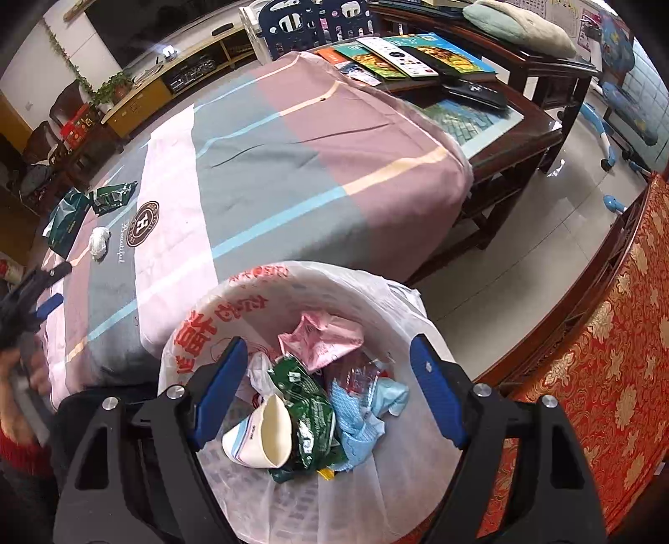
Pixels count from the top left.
Give me the range from the camera to the plastic-lined bin @ (201, 331).
About 229 mm
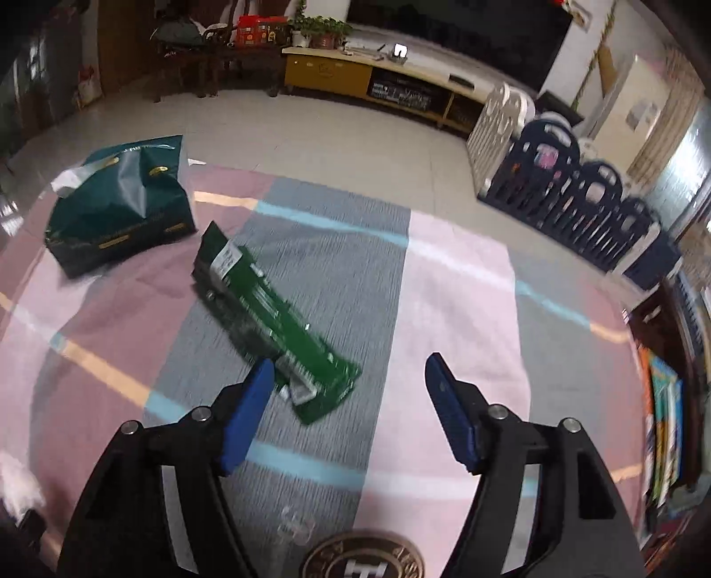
Give me the range from the camera to the play fence @ (578, 209).
About 1039 mm
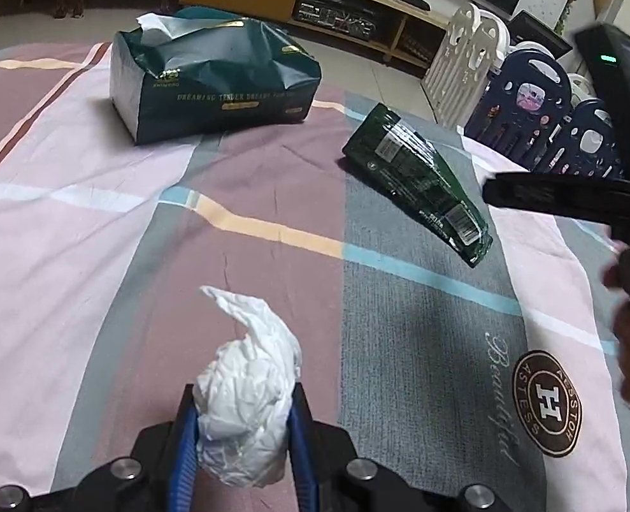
Give me the range from the camera to the flat green wrapper @ (423, 182).
About 289 mm
